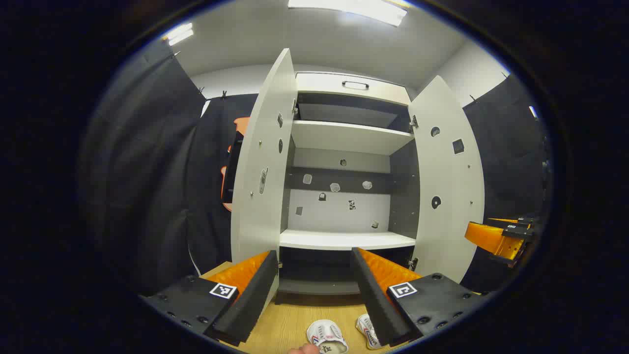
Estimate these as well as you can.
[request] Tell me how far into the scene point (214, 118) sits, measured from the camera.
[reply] 90.7 centimeters
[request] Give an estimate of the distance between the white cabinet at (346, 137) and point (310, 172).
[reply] 26.4 centimeters
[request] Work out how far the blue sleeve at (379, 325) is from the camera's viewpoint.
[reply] not in this picture
